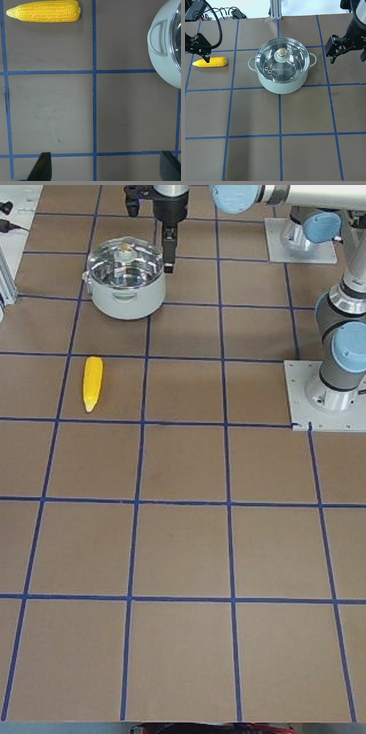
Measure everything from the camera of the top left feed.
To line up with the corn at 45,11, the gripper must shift left.
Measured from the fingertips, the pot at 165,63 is 11.6 inches away.
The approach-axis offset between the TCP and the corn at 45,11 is 11.3 inches.
